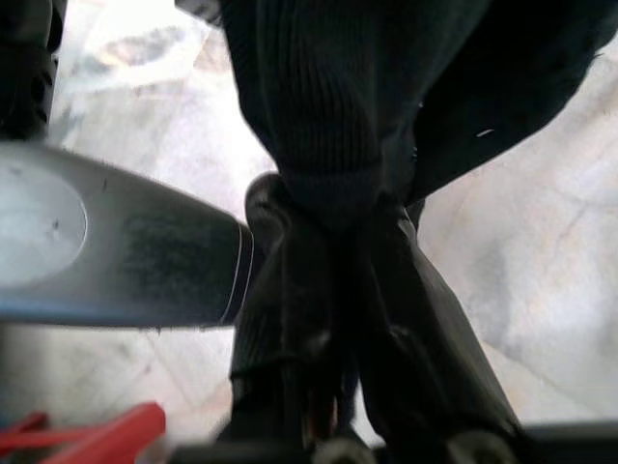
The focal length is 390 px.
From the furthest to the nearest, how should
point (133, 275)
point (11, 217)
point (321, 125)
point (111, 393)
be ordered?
point (111, 393)
point (133, 275)
point (11, 217)
point (321, 125)

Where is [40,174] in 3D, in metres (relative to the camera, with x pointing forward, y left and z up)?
(0.157, 0.111, 0.023)

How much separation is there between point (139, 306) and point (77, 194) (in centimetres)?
5.6

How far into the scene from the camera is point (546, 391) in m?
0.683

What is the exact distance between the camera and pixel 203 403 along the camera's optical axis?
81.6 cm

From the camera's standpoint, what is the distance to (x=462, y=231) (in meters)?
0.759

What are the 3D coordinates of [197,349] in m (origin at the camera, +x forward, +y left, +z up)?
(0.834, 0.244, -0.258)

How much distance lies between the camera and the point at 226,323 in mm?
220

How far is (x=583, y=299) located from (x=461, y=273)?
0.681 feet

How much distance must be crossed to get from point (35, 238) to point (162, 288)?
0.055 m

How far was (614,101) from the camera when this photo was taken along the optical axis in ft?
2.336

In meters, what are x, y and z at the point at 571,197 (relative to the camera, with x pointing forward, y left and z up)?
(0.713, -0.481, 0.059)

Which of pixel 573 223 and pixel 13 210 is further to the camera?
pixel 573 223

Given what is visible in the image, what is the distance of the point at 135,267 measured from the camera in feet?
0.564

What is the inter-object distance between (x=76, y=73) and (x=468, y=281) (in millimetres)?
1040

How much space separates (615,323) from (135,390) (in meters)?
0.959

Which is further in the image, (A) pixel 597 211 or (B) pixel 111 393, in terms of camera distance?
(B) pixel 111 393

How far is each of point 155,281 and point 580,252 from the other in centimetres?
76.1

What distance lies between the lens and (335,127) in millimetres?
63

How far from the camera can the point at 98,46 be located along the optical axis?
960mm

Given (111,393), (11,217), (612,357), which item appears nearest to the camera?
(11,217)

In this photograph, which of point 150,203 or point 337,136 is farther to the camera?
point 150,203

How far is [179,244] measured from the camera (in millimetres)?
186
